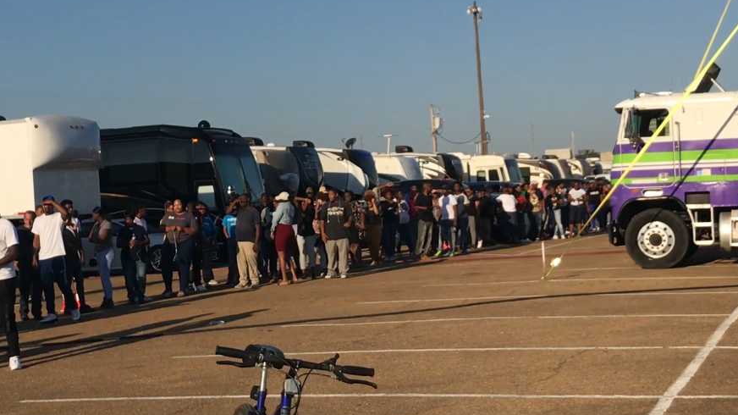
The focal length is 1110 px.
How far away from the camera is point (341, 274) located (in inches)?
827

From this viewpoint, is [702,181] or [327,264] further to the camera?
[327,264]

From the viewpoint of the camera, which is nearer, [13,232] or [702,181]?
[13,232]

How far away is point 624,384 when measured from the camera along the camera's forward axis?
9190 mm

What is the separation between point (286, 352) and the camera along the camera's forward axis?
11.8 m

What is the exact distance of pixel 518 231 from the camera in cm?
2984

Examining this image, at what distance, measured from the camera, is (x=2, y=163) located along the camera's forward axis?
873 inches

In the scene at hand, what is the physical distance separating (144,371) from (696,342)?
5.48 metres

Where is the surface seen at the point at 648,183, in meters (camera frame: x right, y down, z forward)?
(4.73, -0.41, 18.99)

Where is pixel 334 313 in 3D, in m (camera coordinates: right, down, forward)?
(-0.47, 1.45, 15.12)

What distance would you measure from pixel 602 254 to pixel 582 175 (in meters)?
35.1

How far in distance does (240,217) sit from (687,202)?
7.62 metres

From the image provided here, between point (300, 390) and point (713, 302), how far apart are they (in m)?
9.97

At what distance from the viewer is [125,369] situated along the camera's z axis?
11.3m

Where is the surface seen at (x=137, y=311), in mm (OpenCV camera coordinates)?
(-3586, 1608, 17044)

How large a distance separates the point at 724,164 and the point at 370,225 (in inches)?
317

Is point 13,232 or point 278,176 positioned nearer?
point 13,232

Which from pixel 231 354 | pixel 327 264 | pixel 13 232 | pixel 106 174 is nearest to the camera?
pixel 231 354

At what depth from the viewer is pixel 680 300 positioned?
1442 cm

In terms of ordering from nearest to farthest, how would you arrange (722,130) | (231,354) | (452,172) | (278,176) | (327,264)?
(231,354) < (722,130) < (327,264) < (278,176) < (452,172)

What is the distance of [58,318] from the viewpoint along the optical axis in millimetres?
16741

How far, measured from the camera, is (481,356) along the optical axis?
1091 centimetres

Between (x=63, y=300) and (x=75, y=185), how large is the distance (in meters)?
5.12
